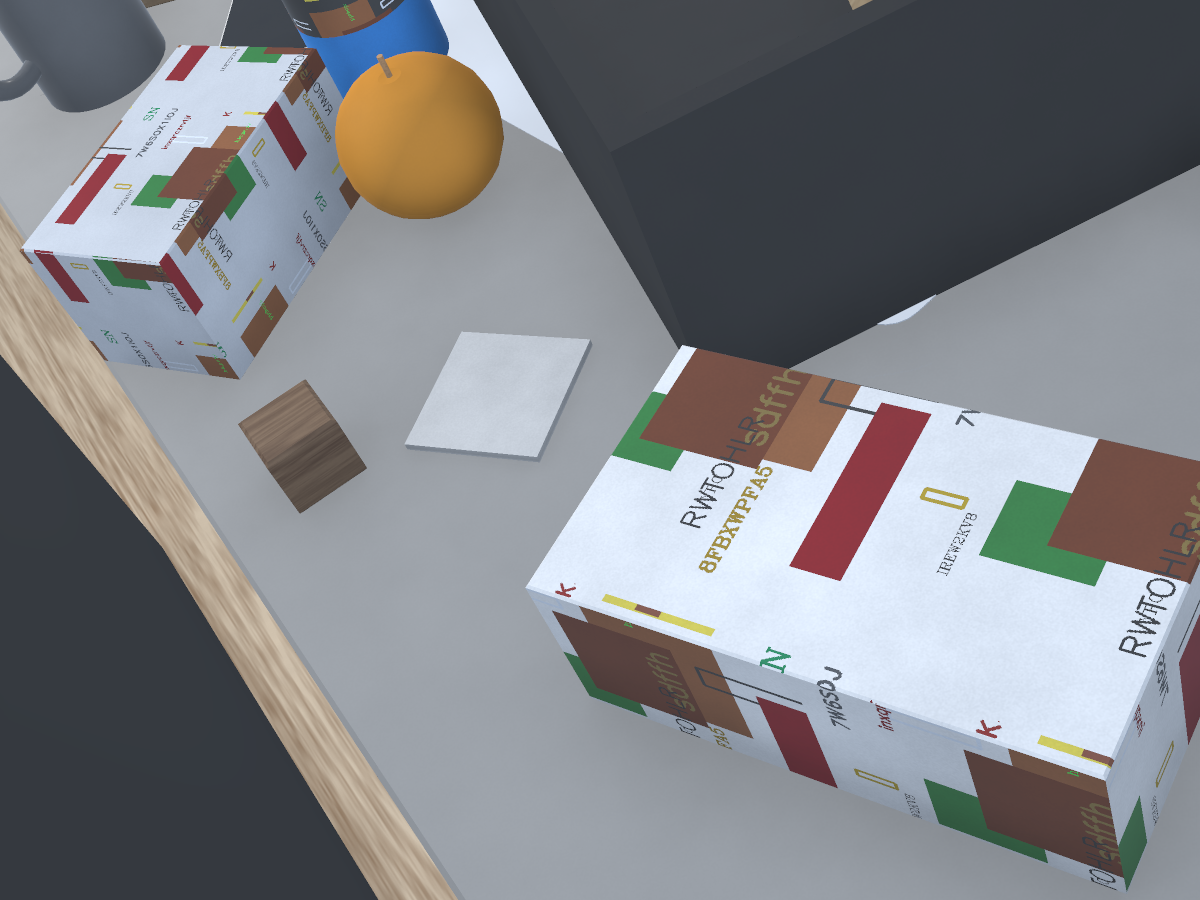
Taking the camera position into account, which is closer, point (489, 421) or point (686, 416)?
point (686, 416)

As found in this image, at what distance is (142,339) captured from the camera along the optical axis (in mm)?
699

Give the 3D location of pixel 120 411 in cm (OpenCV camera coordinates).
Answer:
(-56.7, -4.5, 203.9)

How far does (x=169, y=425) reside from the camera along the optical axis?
0.69 meters

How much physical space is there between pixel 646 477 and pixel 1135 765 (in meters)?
0.16

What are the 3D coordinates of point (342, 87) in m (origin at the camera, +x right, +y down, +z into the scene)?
(-0.117, -0.164, 0.783)

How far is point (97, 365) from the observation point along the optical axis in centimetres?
210.8

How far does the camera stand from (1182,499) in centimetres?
44.8

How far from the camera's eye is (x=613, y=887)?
49.9 centimetres

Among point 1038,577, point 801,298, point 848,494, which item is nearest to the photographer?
point 1038,577

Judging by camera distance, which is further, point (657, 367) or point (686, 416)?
point (657, 367)

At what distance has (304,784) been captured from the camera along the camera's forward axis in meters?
1.58

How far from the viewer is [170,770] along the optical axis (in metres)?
0.96

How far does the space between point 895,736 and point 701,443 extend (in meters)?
0.11

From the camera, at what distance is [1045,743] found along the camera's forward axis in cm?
41.6

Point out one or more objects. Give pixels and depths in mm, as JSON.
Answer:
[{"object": "box", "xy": [200, 210], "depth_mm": 660}]

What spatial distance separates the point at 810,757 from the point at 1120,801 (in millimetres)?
94

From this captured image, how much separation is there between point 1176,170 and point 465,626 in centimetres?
29.4
